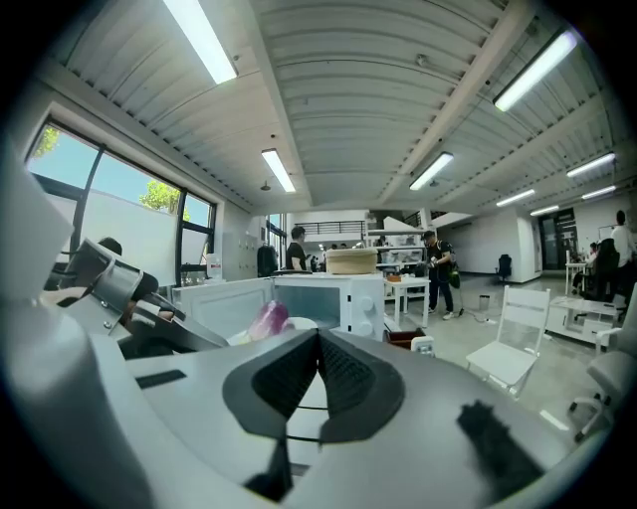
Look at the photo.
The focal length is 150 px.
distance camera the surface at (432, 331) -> 178 cm.
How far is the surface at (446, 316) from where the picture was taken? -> 207 cm.
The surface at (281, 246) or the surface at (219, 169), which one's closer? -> The surface at (219, 169).
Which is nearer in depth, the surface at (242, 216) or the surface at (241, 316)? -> The surface at (241, 316).
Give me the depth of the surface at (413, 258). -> 336 cm.
